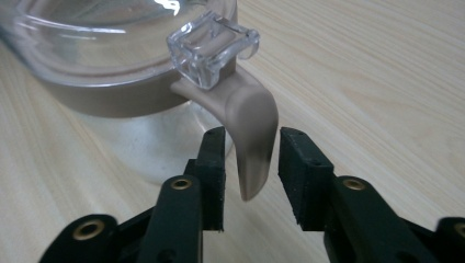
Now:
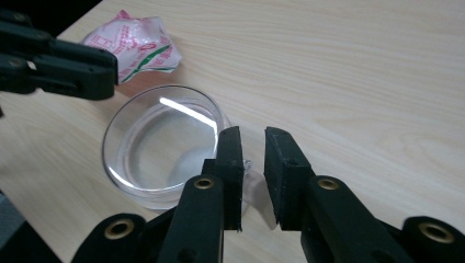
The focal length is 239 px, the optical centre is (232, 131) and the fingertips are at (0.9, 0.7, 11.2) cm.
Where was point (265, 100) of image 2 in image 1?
[285, 48]
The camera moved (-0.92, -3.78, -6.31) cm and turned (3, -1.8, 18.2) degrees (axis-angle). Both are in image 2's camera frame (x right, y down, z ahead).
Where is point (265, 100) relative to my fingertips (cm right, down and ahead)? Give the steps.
In image 1: (285, 48)
Lens distortion: small
Corrected for the turn = (285, 48) rotated by (-3, 1.8, -18.2) degrees = (265, 48)
Parallax in y = 48 - 100 = -52 px
Pixels from centre = 48 - 131 = -83 px
Depth = (focal length * move down - pixels from centre * move ahead) / parallax = (239 * (-3.78) - (-83) * (-6.31)) / (-52) = (-903.42 - 523.73) / (-52) = -1427.15 / (-52) = 27.4 cm
Right of the camera = (x - centre x) * depth / focal length = (265 - 232) * 27.4 / 239 = 3.8 cm
Down from the camera = (y - centre y) * depth / focal length = (100 - 131) * 27.4 / 239 = -3.6 cm
From the fingertips = (right, down, depth) - fingertips = (3.8, -3.6, 27.4) - (0.9, 0.7, 11.2) = (2.9, -4.3, 16.2) cm
Between the fingers? no
